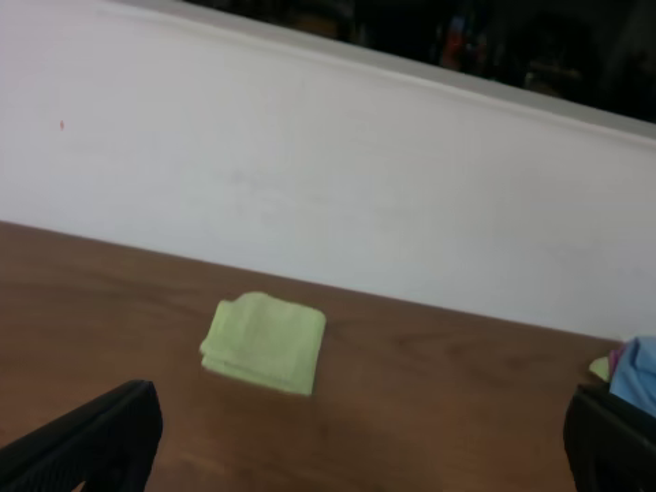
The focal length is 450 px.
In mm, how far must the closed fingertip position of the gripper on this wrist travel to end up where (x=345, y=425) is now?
519

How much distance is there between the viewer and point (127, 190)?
75.6 cm

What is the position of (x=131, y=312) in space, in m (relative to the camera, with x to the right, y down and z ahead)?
(-0.284, 0.096, 0.663)

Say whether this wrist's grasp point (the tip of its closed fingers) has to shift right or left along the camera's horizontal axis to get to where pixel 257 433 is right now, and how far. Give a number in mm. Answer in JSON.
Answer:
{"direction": "left", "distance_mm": 90}

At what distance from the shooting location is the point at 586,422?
0.08 meters

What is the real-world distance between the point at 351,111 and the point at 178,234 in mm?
367

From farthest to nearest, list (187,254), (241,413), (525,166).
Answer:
(187,254)
(525,166)
(241,413)

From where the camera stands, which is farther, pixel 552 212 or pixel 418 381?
pixel 552 212

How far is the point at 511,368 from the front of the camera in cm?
70.7

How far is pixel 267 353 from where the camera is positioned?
61.0cm

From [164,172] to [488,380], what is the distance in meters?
0.61

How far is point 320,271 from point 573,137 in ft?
1.55

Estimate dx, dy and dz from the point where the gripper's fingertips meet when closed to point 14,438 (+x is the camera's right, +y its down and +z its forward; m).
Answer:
(-0.341, 0.172, 0.400)

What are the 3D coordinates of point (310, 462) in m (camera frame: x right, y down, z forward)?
(-0.020, 0.257, 0.526)

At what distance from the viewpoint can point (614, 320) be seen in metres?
0.82

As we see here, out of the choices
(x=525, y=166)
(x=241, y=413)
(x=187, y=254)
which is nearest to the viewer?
(x=241, y=413)

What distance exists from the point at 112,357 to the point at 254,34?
479 millimetres

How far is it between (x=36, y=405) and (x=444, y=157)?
632 mm

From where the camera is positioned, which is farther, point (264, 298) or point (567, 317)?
point (567, 317)

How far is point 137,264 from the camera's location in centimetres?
75.0

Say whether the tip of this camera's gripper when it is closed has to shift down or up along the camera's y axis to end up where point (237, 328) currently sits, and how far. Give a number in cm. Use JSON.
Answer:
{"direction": "down", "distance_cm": 8.1}

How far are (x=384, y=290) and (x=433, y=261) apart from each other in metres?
0.11

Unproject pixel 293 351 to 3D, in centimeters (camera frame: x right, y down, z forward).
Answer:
(-4.7, 14.6, 61.7)

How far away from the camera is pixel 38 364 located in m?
0.57

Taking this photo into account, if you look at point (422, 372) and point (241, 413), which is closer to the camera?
point (241, 413)

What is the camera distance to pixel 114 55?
25.76 inches

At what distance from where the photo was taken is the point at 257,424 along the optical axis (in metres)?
0.55
